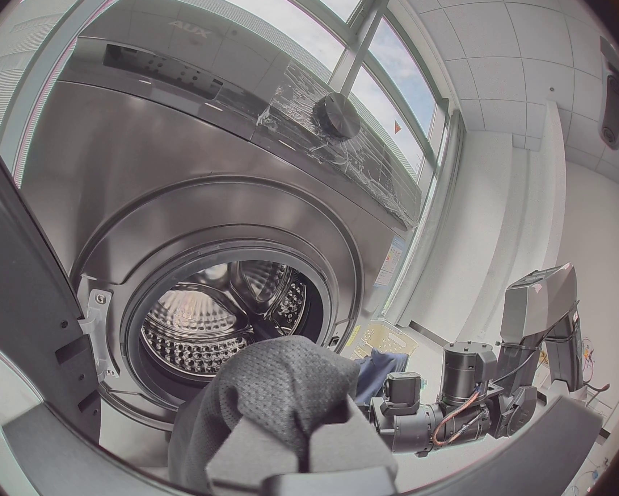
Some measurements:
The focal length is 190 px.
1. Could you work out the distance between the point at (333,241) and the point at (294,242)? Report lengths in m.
Roughly 0.070 m in a straight line.
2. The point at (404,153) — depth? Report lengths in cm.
It's roughly 164.7 cm from the lens.
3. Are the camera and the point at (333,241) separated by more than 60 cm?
no
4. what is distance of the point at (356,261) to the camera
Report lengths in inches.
The point at (356,261) sits about 12.8 in away.
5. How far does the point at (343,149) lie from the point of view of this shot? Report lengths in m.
It's 0.227 m away.
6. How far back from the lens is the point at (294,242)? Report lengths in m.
I'd estimate 0.245 m.
